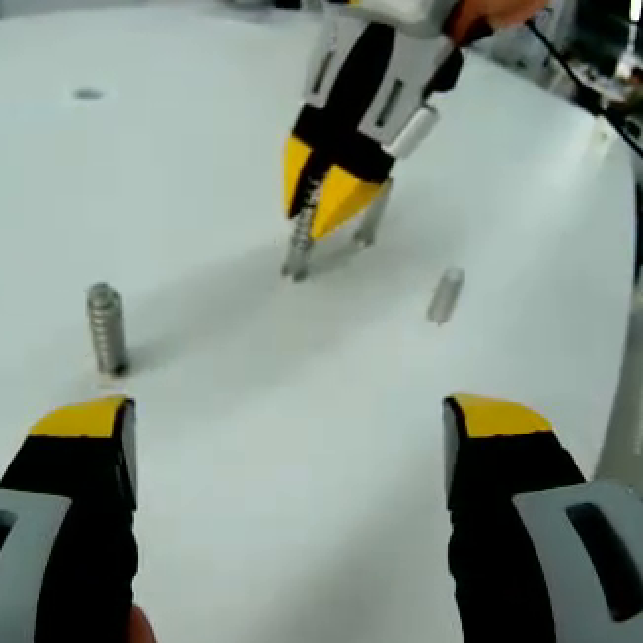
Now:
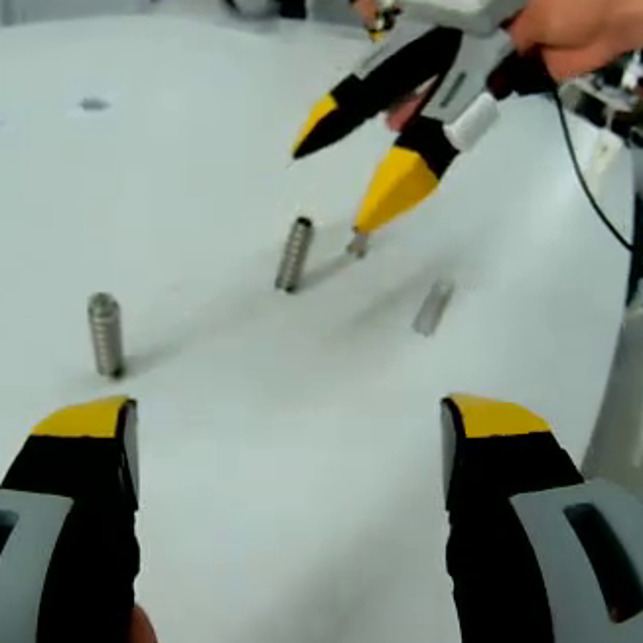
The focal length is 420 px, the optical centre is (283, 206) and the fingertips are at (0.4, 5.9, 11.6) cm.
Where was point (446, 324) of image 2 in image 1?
[458, 312]
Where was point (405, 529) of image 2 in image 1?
[406, 524]
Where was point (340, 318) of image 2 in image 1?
[344, 308]
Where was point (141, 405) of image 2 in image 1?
[138, 405]
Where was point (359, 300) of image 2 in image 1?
[365, 289]
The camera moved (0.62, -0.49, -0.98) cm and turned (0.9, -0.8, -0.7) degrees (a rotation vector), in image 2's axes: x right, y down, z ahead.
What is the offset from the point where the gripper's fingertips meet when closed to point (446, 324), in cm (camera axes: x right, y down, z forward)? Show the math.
Same point in image 1: (458, 312)
Lens distortion: too large to triangulate
Depth ≈ 28.4 cm
Right of the camera ≈ 12.0 cm
Down from the camera ≈ 8.7 cm
From the fingertips = (right, down, depth) - fingertips = (12.0, 8.7, 28.4) - (0.4, 5.9, 11.6) = (11.6, 2.8, 16.8) cm
Between the fingers? no
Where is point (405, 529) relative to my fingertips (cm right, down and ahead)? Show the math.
Same point in image 1: (406, 524)
Lens distortion: too large to triangulate
Depth ≈ 15.5 cm
Right of the camera ≈ 6.0 cm
Down from the camera ≈ 15.9 cm
From the fingertips = (right, down, depth) - fingertips = (6.0, 15.9, 15.5) - (0.4, 5.9, 11.6) = (5.6, 10.0, 3.9) cm
Between the fingers? no
